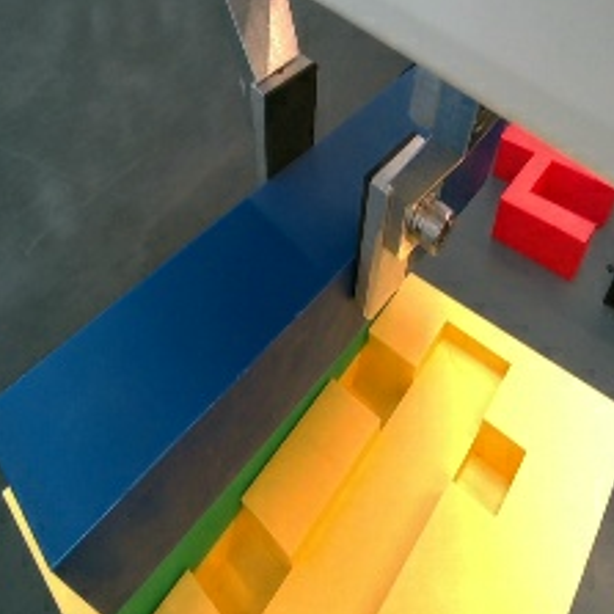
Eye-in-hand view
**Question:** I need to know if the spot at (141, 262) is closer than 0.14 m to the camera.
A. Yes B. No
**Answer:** B

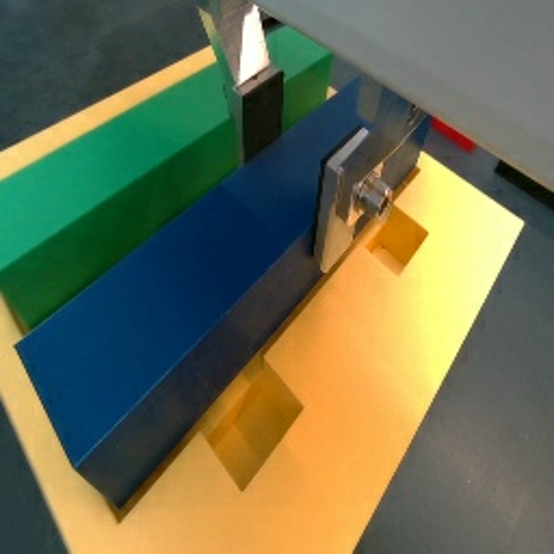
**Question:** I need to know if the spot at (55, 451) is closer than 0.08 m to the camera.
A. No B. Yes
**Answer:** A

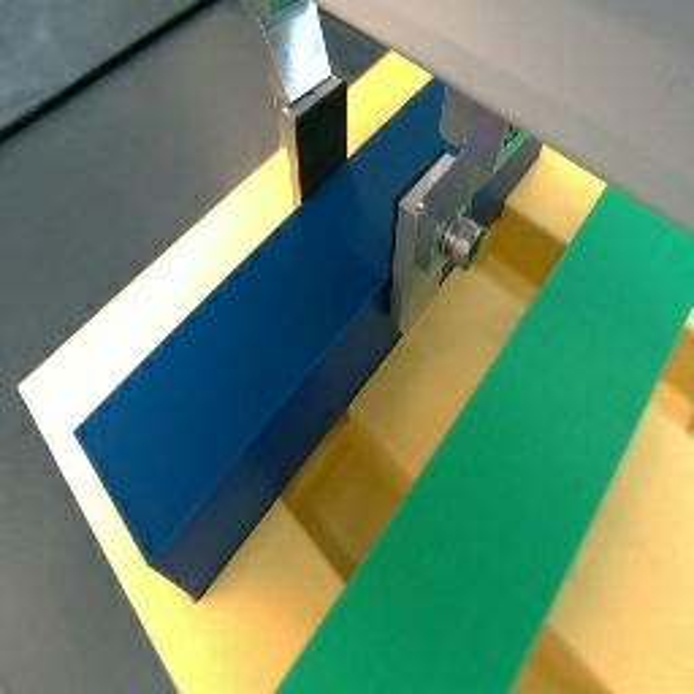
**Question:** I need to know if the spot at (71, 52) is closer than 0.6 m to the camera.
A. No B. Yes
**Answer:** B

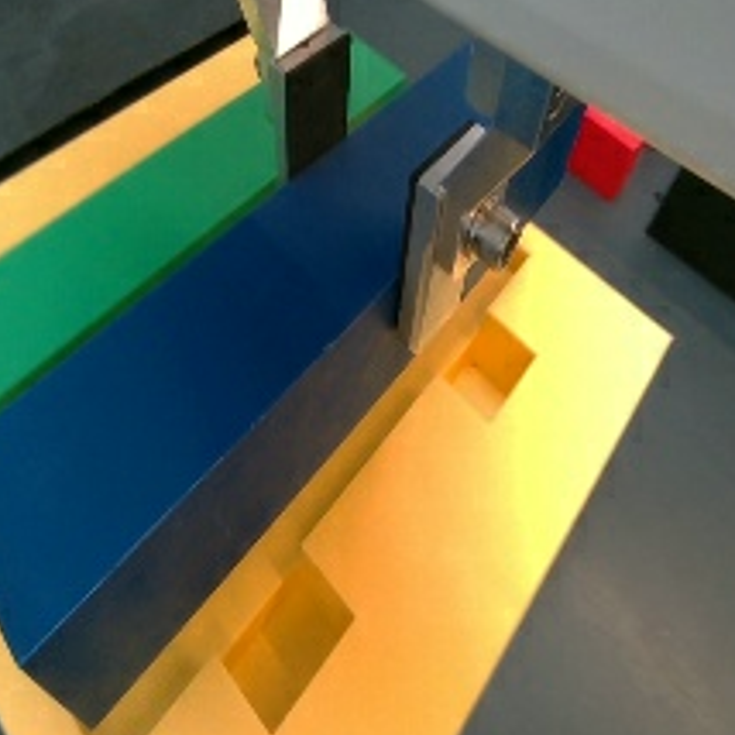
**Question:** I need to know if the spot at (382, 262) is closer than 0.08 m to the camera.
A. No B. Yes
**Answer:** A

